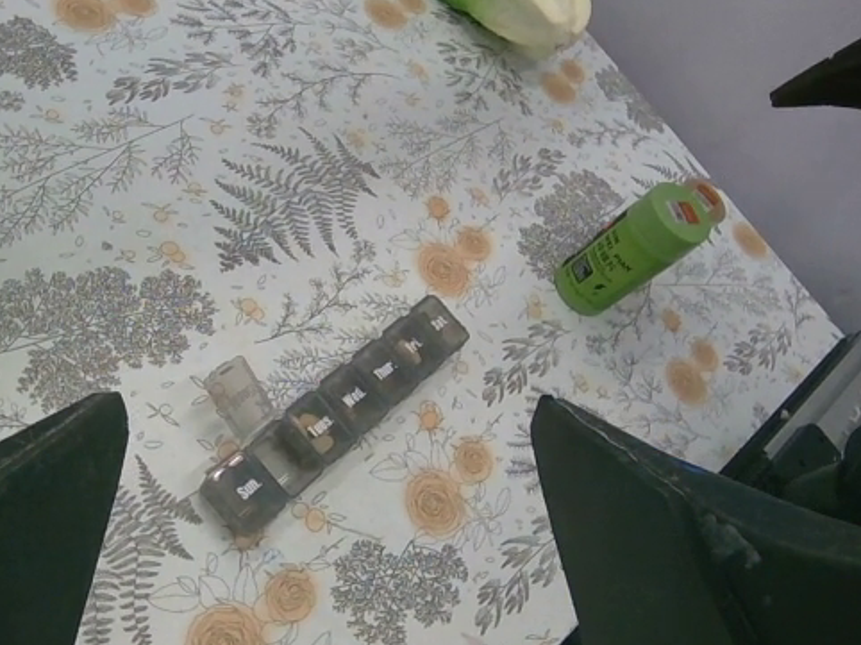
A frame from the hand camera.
The breadth of the green pill bottle is about 0.05 m.
Of the grey pill organizer and the green pill bottle, the camera is closer to the grey pill organizer.
The actual length of the green pill bottle is close to 0.13 m.
